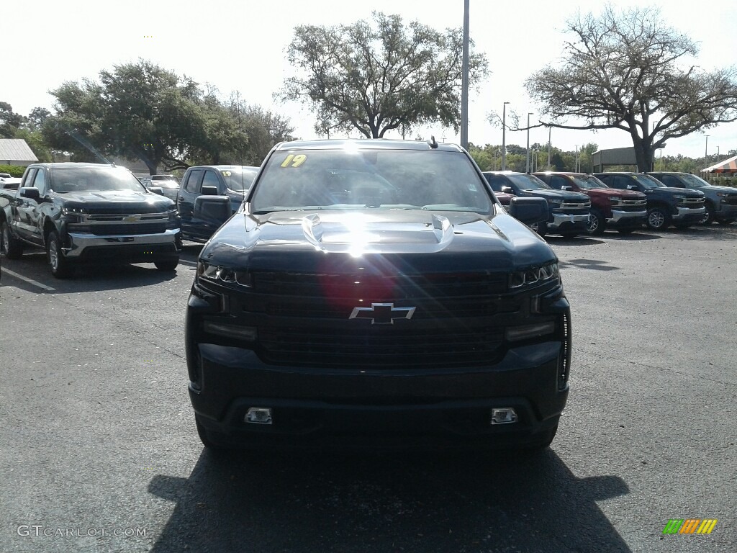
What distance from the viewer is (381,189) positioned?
4.61 m

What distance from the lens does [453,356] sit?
3.16 metres

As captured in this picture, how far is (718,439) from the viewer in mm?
4262

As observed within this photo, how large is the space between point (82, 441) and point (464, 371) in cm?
247

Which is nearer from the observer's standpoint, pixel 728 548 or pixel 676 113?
pixel 728 548

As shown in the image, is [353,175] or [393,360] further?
[353,175]

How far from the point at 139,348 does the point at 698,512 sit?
491cm

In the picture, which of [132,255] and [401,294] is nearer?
[401,294]

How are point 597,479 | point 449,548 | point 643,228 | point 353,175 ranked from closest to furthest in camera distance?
point 449,548, point 597,479, point 353,175, point 643,228

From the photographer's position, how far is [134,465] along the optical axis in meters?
3.86

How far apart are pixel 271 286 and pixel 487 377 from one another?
1.04 m

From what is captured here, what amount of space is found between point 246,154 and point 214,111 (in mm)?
9636

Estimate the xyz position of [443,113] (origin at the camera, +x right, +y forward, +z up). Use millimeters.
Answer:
(4414, 41344, 9567)

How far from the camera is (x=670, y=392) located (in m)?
5.21

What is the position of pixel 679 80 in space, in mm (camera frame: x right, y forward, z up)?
(13774, 31172, 8679)

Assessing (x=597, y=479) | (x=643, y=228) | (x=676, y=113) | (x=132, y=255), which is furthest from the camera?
(x=676, y=113)

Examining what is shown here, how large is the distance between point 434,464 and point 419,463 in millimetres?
80

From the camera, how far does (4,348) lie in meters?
6.62

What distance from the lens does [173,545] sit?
3.01m

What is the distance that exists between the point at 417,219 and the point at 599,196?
17803 millimetres

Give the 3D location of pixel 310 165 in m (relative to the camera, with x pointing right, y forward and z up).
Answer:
(-0.40, 4.87, 0.77)

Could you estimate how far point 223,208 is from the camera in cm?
510

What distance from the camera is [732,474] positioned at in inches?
148
